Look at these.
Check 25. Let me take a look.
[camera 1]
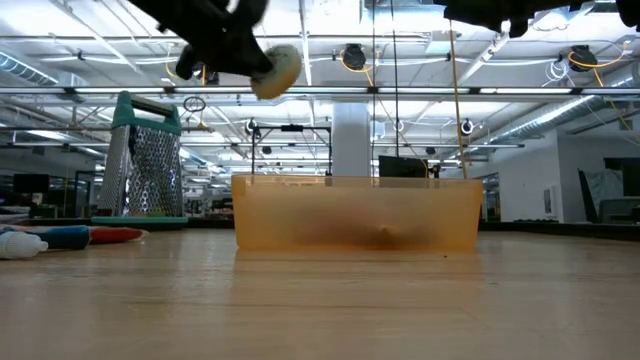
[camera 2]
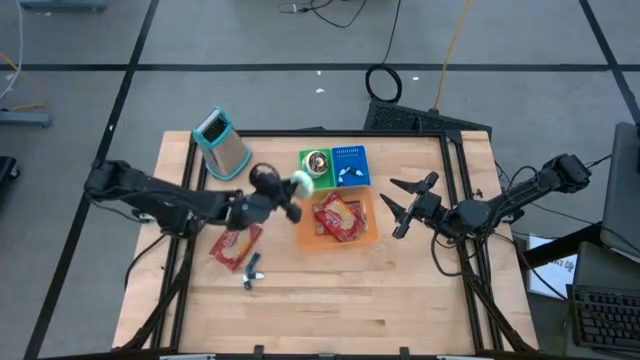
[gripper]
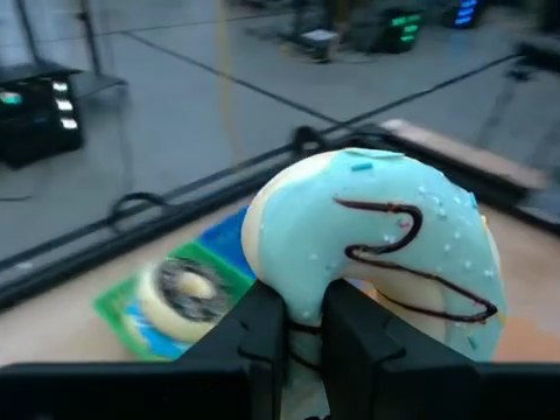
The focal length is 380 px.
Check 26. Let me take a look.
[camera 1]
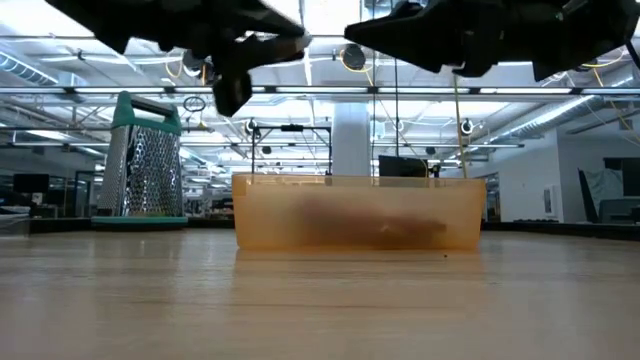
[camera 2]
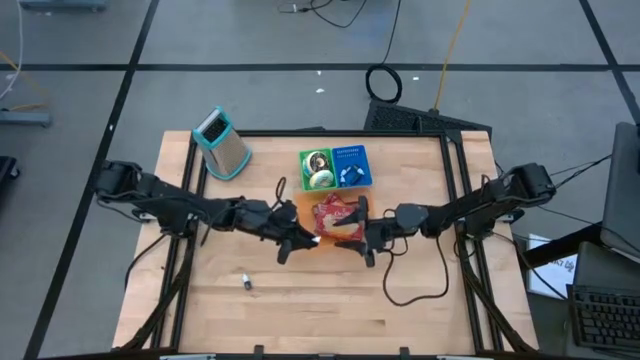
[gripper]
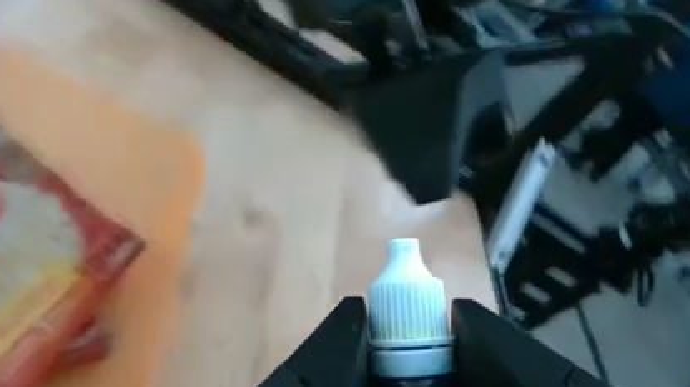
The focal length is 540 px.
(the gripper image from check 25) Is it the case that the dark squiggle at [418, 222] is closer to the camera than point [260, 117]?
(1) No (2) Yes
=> (2) Yes
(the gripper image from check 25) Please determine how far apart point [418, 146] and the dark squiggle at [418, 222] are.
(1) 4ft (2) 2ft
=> (2) 2ft
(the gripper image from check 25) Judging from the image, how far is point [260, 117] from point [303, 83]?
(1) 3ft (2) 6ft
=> (1) 3ft
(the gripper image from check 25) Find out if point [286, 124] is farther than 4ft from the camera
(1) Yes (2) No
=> (1) Yes
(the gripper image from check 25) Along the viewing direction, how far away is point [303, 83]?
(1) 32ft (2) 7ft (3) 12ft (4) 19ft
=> (3) 12ft
